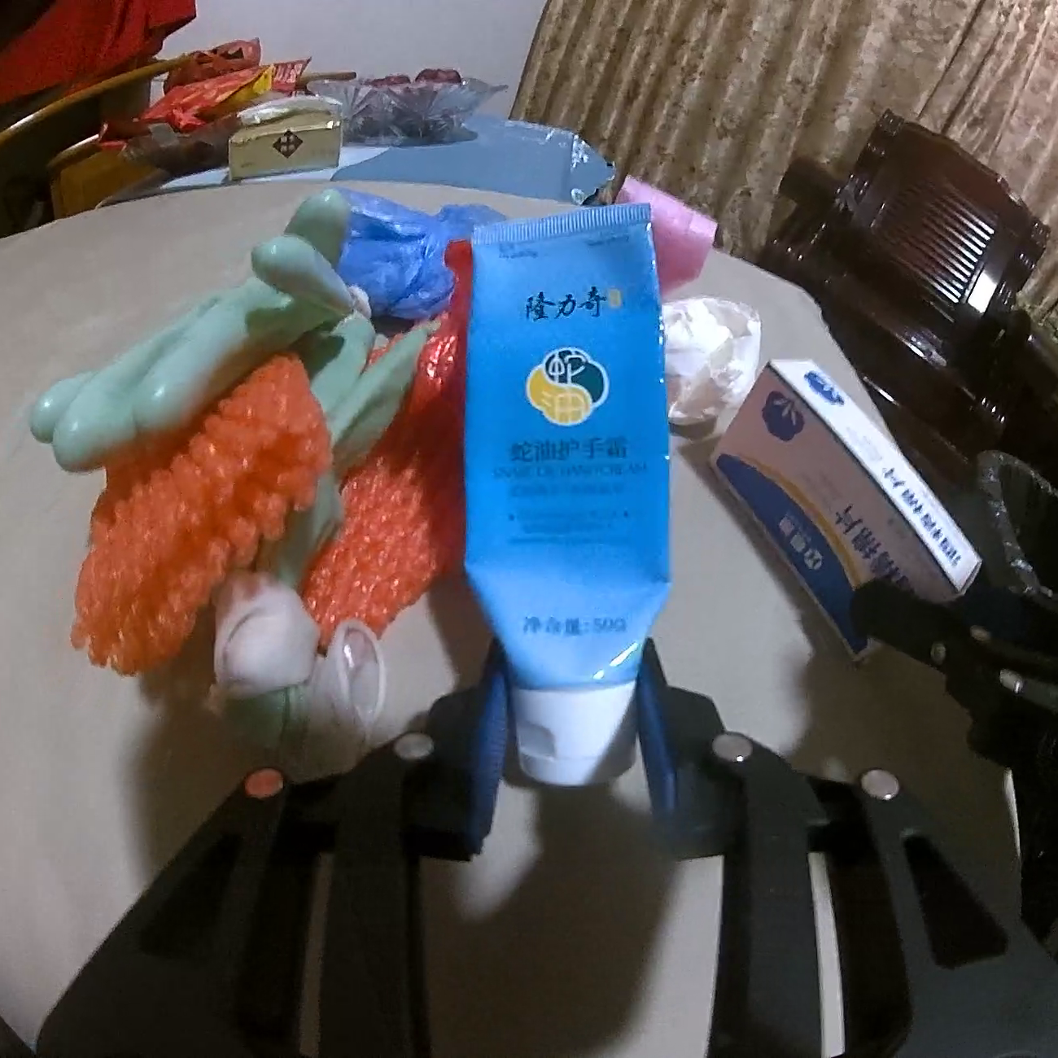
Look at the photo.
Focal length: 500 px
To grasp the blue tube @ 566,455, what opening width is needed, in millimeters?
45mm
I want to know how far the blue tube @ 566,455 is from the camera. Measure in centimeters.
10.8cm
